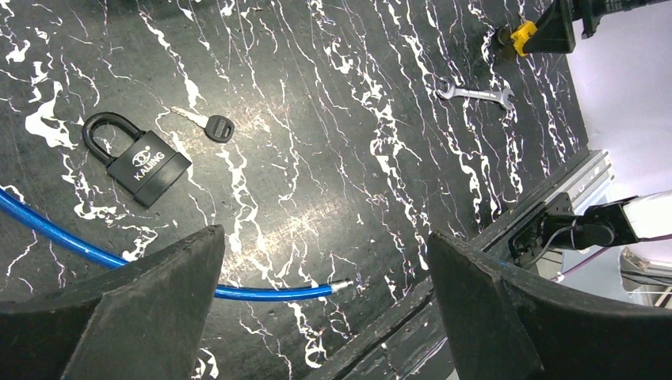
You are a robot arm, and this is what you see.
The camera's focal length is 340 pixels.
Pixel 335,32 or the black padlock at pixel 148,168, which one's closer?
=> When the black padlock at pixel 148,168 and pixel 335,32 are compared by distance to the camera, the closer is the black padlock at pixel 148,168.
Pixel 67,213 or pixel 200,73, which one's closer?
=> When pixel 200,73 and pixel 67,213 are compared by distance to the camera, the closer is pixel 67,213.
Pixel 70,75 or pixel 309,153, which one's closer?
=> When pixel 309,153 and pixel 70,75 are compared by distance to the camera, the closer is pixel 70,75.
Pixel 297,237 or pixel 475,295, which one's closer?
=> When pixel 475,295 and pixel 297,237 are compared by distance to the camera, the closer is pixel 475,295.
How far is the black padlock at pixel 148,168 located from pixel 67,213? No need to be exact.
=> The direct distance between the black padlock at pixel 148,168 and pixel 67,213 works out to 79mm.
